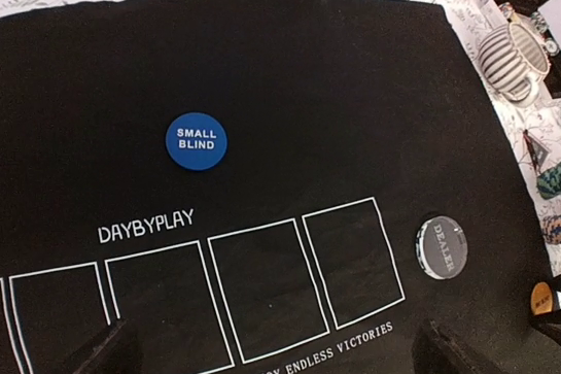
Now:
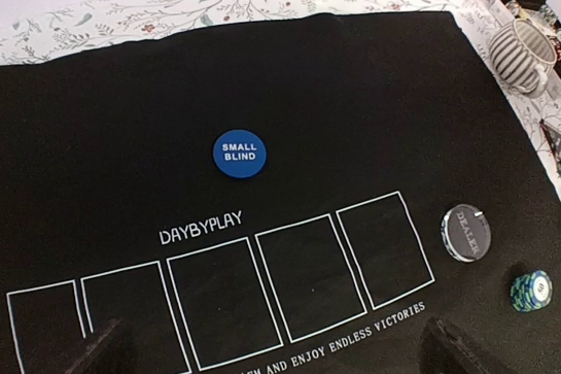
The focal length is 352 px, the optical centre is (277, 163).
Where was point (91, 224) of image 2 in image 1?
[22, 213]
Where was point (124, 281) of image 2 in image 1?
[56, 284]
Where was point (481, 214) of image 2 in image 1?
[459, 229]
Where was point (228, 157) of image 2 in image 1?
[182, 144]
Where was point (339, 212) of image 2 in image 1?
[305, 217]
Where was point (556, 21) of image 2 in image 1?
[546, 30]
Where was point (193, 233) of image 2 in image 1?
[136, 232]
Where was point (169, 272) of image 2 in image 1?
[107, 276]
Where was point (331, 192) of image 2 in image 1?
[298, 193]
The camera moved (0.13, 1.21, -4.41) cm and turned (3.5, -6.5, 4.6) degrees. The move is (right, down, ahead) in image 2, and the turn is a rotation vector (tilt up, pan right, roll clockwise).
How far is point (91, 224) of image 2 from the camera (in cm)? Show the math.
Same point in image 1: (22, 213)
Lens distortion: too large to triangulate
Estimated depth ≈ 27.2 cm
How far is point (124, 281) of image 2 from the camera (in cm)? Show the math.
Same point in image 1: (56, 284)
Lens distortion: too large to triangulate
Estimated depth ≈ 25.8 cm
